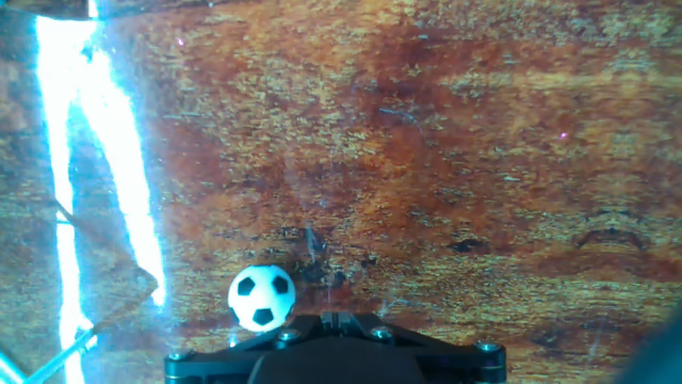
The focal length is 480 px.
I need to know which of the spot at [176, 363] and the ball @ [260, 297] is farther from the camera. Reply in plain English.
Of the pair the spot at [176, 363] and the ball @ [260, 297], the one farther out is the ball @ [260, 297].
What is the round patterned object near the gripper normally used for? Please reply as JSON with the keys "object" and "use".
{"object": "miniature soccer ball", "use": "playing small-scale or tabletop soccer games"}
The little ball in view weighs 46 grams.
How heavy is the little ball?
The little ball weighs 46 grams.
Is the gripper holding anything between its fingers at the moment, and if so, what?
Nothing between its fingers.
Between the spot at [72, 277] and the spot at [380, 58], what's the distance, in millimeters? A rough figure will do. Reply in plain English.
From the spot at [72, 277] to the spot at [380, 58] it is 217 millimetres.
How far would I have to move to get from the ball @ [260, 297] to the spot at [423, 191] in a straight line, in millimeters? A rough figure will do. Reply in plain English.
Measured point to point, the ball @ [260, 297] and the spot at [423, 191] are 102 millimetres apart.
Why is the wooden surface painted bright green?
The wooden surface isn't bright green; it's a worn reddish-brown.
